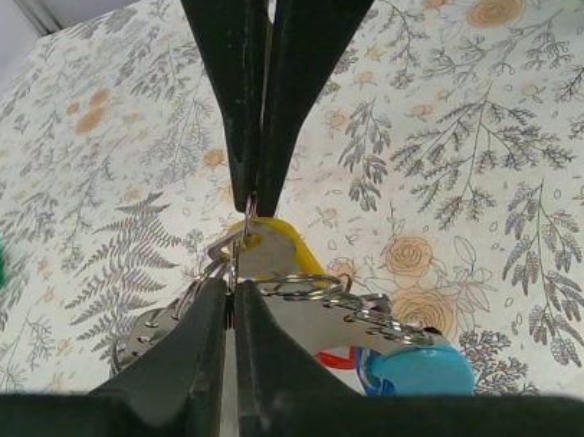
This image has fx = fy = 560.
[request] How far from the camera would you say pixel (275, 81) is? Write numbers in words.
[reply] twelve centimetres
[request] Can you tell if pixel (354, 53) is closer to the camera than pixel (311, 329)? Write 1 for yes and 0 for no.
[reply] 0
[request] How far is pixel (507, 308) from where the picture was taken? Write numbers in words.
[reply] twenty-eight centimetres
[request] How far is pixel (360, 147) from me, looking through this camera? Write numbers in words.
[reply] thirty-nine centimetres
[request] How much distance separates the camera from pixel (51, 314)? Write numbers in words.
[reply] forty-one centimetres
